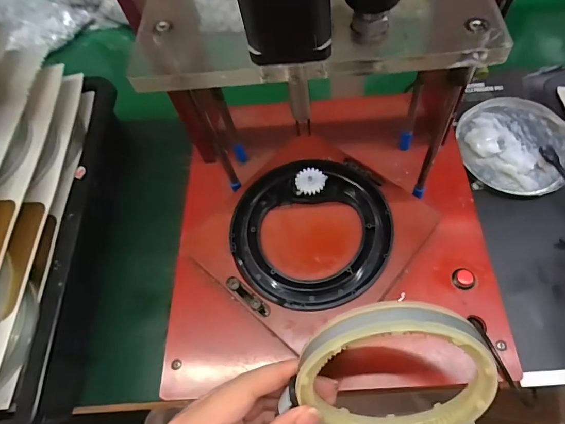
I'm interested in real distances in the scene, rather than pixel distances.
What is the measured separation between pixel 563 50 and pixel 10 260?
0.964 m

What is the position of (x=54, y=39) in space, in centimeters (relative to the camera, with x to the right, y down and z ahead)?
(-34.2, -26.1, 60.3)

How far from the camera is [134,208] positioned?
440mm

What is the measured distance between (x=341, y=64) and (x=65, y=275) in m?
0.282

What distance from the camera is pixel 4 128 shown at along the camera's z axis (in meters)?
0.337

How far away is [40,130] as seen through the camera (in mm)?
362

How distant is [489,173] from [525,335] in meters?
0.175

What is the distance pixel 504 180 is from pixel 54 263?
453 millimetres

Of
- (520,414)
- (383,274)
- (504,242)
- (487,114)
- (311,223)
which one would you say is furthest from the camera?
(520,414)

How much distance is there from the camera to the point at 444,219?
13.07 inches

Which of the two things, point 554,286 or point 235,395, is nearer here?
point 235,395

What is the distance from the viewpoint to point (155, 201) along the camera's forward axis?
45.0 cm

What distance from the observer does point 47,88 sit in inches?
14.72

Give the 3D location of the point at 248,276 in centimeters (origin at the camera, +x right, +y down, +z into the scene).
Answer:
(-2.6, 5.3, 31.0)

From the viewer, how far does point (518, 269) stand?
342mm

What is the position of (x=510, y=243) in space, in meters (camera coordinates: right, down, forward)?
(0.231, 0.032, 0.359)

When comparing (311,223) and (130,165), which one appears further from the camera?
(130,165)

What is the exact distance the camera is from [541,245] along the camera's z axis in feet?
1.167

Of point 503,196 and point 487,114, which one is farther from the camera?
point 487,114

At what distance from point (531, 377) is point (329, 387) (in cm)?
18.5

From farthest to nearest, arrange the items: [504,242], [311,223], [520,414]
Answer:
[520,414], [504,242], [311,223]

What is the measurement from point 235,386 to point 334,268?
111 mm

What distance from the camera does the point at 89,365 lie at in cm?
37.4
